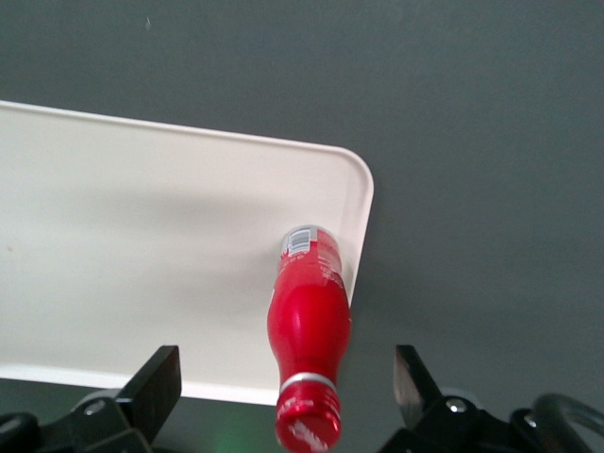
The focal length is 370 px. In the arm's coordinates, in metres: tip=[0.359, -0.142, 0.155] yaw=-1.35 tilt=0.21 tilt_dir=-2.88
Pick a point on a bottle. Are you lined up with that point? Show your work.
Bottle: at (309, 311)
Going straight down, the gripper lands at: (288, 288)
Error right in the picture: about 0.011 m
Error up in the picture: about -0.005 m
Picture right, in the arm's axes = (cos(yaw), sin(yaw)) = (cos(-1.35), sin(-1.35)) = (0.219, -0.976)
Picture up, in the arm's axes = (-sin(yaw), cos(yaw)) = (0.976, 0.219)
Move = error right * picture right + error up * picture up = 0.011 * (0.219, -0.976) + (-0.005) * (0.976, 0.219) = (-0.002, -0.012) m
Target = tip + move = (0.359, -0.142) + (-0.002, -0.012) = (0.357, -0.154) m
Distance to move = sqrt((-0.002)^2 + (-0.012)^2) = 0.012 m
Lined up (within 0.02 m)? 0.012 < 0.02, so yes
